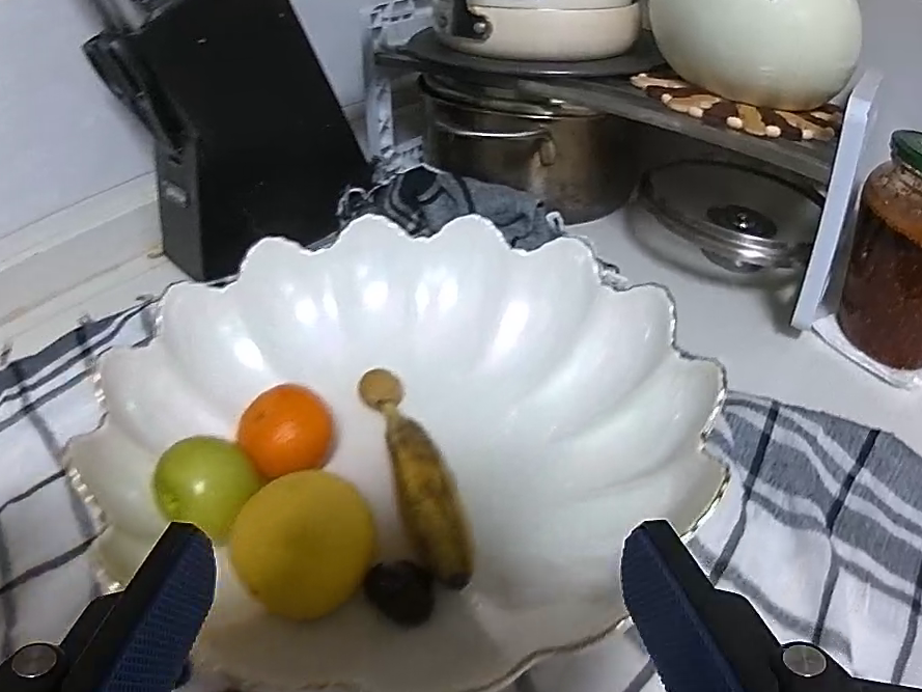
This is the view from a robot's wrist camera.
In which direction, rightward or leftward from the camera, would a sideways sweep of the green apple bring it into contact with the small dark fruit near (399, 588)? rightward
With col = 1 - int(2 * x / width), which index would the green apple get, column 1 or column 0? column 1
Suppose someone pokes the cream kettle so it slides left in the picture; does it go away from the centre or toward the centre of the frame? toward the centre
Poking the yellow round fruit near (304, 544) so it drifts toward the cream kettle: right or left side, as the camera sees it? left
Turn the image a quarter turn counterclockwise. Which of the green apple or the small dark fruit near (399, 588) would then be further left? the green apple
